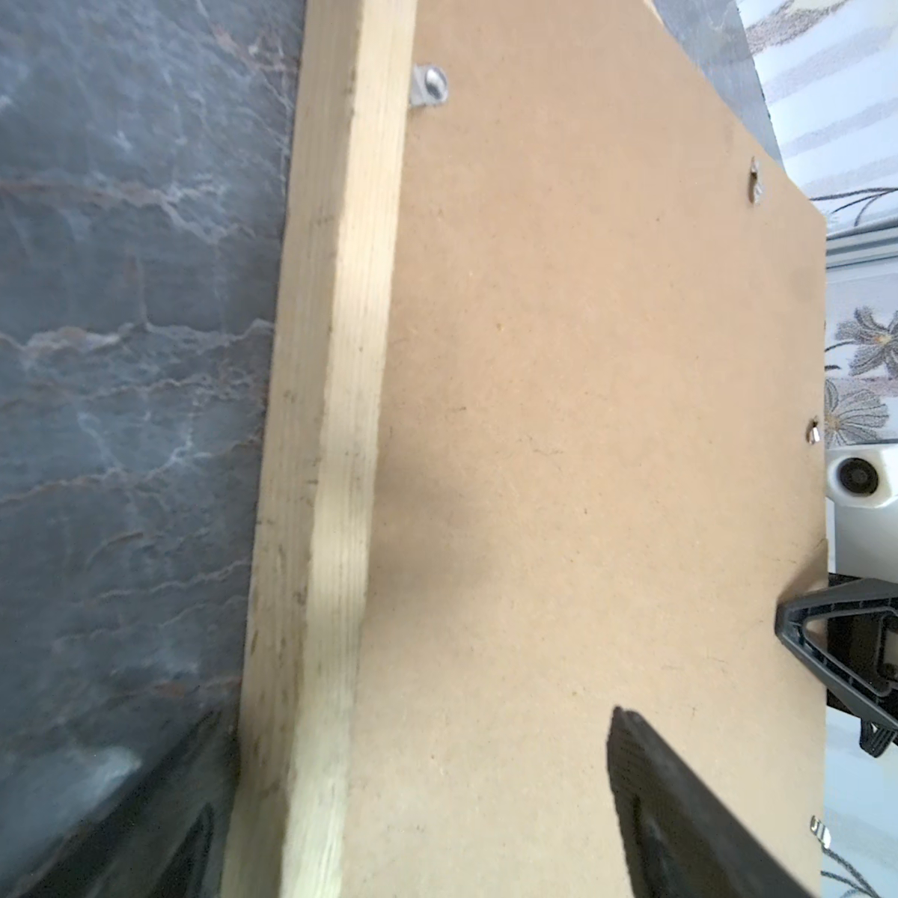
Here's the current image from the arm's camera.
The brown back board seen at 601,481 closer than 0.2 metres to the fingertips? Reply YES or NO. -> YES
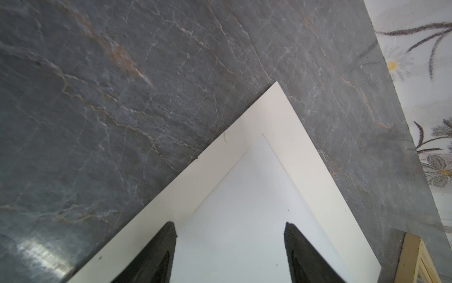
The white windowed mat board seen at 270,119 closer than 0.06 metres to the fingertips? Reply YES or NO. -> NO
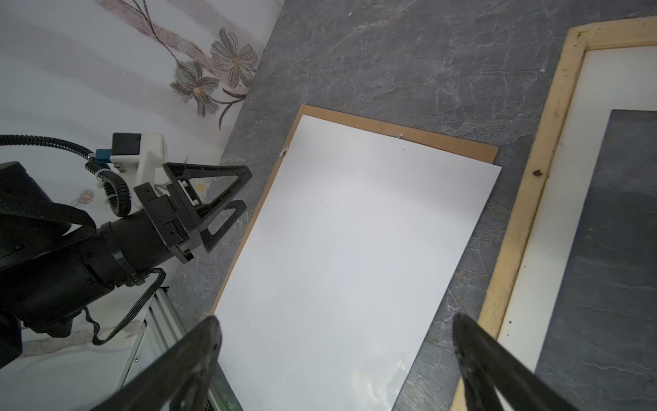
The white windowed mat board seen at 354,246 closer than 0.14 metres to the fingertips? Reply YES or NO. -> NO
